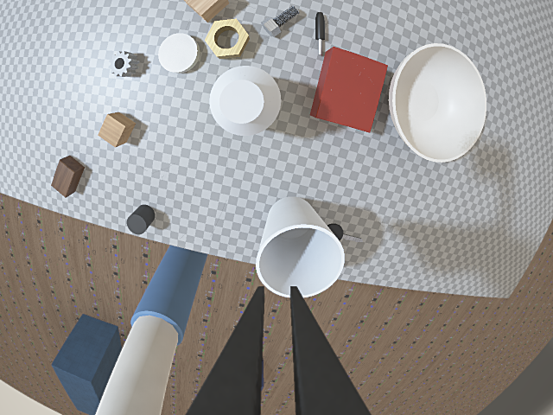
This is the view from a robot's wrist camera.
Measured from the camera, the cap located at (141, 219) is 12 inches away.
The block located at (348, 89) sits 10 inches from the camera.
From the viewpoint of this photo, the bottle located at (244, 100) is 7 inches away.
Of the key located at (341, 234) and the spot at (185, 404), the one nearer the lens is the key located at (341, 234).
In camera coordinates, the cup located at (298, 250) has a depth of 13 inches.
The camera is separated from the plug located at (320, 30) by 10 inches.
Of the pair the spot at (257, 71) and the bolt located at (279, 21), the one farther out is the bolt located at (279, 21).
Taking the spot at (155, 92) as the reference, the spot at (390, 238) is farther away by 3 inches.
